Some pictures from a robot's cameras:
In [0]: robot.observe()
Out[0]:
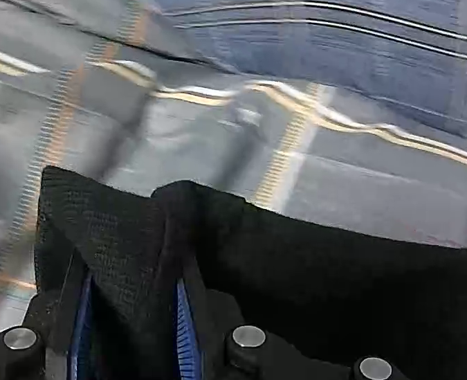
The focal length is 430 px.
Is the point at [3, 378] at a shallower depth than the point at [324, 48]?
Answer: yes
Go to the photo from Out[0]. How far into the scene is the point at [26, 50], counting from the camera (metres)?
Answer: 0.303
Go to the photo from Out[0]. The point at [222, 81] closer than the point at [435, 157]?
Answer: no
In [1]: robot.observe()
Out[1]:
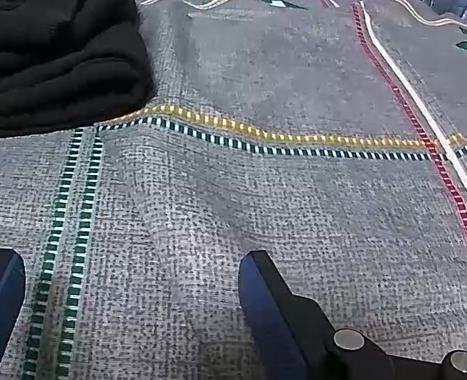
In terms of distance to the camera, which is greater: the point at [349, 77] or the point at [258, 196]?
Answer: point at [349, 77]
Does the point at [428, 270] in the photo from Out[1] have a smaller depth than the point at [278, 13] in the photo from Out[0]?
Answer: yes
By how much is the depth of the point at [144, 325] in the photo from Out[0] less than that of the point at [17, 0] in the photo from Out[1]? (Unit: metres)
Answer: 0.079
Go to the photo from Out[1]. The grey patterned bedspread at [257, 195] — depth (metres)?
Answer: 0.166
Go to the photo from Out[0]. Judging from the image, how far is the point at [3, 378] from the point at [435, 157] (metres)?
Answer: 0.342
